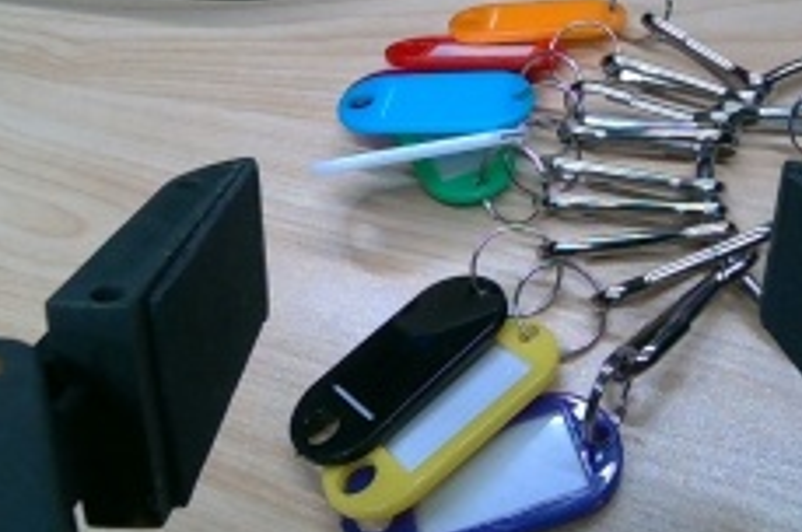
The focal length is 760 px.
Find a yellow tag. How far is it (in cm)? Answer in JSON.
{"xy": [379, 484], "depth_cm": 12.3}
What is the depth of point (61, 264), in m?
0.177
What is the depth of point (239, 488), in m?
0.134
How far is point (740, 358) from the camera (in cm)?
13.5
